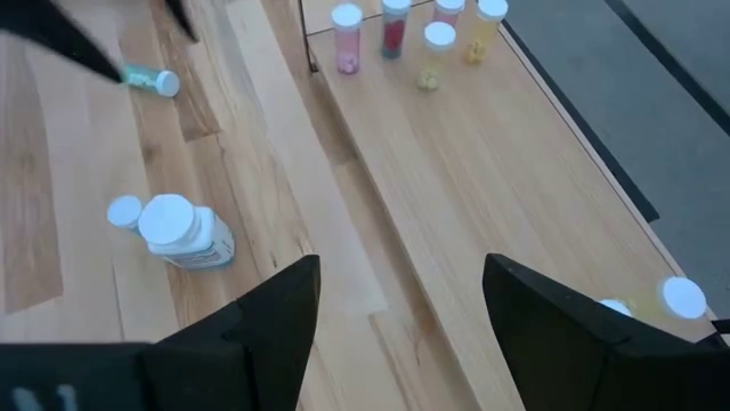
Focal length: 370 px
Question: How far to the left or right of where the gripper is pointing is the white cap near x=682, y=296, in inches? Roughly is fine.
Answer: right: 7in

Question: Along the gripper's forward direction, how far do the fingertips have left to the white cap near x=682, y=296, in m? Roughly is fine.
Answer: roughly 0.11m

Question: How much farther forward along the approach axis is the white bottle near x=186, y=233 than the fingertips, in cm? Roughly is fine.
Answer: roughly 15cm

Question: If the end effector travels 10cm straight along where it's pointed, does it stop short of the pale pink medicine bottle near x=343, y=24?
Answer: yep

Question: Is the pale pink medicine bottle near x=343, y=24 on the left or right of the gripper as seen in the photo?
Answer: left

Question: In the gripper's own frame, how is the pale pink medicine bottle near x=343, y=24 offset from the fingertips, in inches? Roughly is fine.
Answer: left: 1in, up: 4in, forward: 10in

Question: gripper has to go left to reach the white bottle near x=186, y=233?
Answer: yep

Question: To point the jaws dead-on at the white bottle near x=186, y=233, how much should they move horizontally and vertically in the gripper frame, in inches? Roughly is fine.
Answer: left: 6in, down: 2in

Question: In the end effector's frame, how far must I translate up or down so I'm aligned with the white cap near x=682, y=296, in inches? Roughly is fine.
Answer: down: 3in

